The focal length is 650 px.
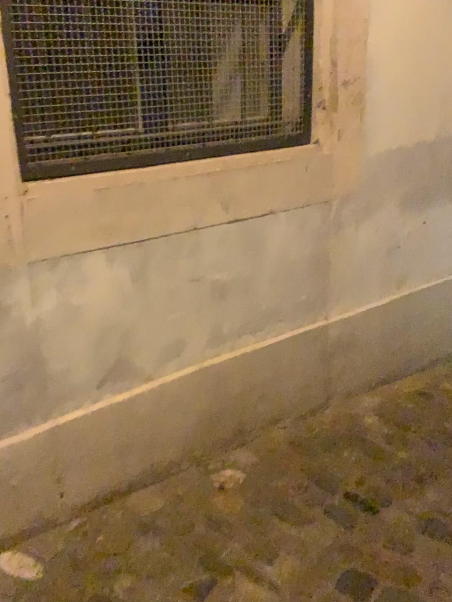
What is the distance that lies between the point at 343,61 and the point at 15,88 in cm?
111

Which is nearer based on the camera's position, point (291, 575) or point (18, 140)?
point (18, 140)

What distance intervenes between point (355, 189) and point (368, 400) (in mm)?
838

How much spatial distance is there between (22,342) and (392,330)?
1597 mm

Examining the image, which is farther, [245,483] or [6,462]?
[245,483]

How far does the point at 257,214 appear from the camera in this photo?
6.65ft

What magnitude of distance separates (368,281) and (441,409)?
0.57m

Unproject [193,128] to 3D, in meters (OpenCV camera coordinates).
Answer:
(-0.10, -0.51, 1.93)

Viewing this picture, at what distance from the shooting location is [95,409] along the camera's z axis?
1.78 metres

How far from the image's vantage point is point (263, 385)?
221 centimetres

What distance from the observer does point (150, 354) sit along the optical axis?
1885 mm

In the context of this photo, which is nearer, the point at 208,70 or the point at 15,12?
the point at 15,12

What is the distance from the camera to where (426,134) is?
2.51 metres

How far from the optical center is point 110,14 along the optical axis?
5.40ft

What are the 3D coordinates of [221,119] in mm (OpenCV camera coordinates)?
(-15, -552, 1988)

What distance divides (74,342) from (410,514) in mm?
1084

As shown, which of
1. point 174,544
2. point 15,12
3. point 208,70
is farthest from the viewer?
point 208,70

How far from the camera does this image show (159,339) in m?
1.89

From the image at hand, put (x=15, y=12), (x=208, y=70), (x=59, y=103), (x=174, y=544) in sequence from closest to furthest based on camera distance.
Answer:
(x=15, y=12), (x=59, y=103), (x=174, y=544), (x=208, y=70)

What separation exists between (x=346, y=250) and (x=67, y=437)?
1193 mm

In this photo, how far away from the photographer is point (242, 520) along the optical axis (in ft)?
6.10

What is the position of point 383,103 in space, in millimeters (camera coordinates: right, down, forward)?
(549, -689, 2310)

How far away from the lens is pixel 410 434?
2.35m
